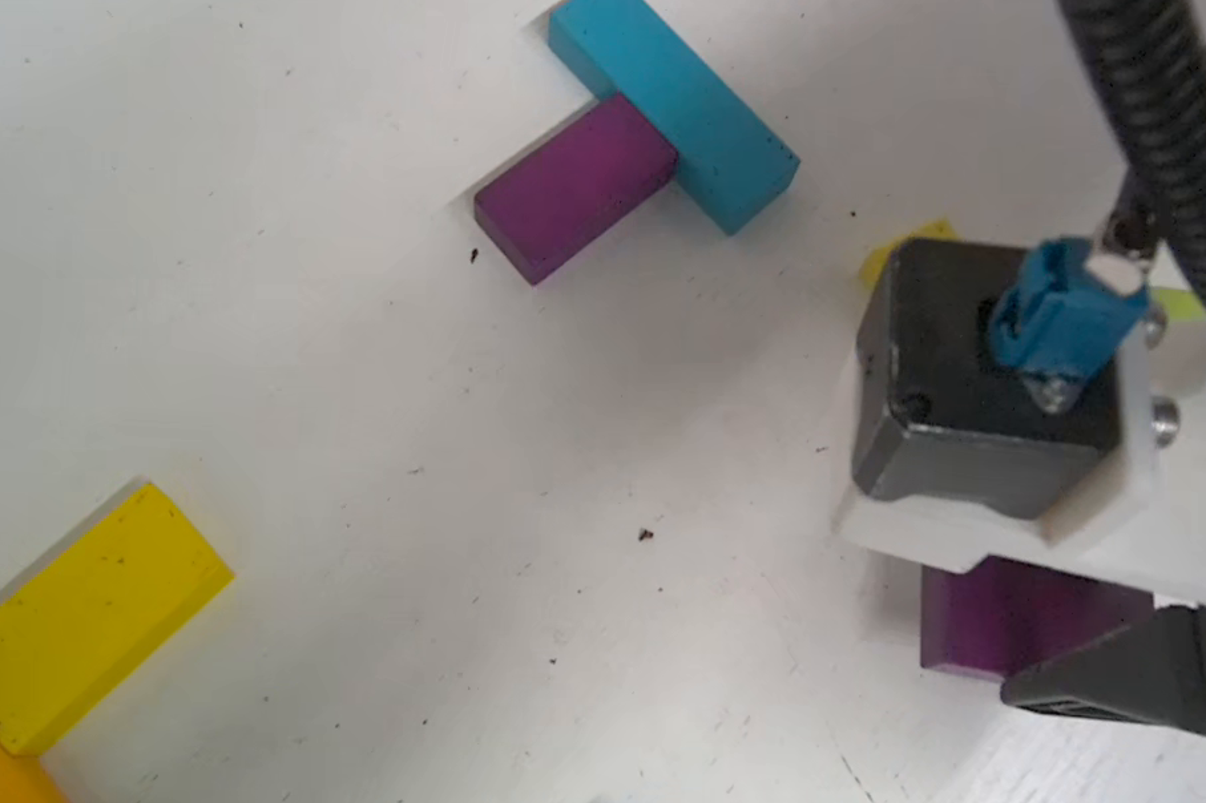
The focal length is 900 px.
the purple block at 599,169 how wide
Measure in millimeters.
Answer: 31 mm
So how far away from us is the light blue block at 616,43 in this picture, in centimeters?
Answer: 29.0 cm
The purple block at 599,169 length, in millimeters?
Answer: 61 mm
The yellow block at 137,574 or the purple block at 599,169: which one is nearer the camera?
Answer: the yellow block
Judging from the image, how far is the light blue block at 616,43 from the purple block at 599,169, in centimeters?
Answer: 4.5 cm
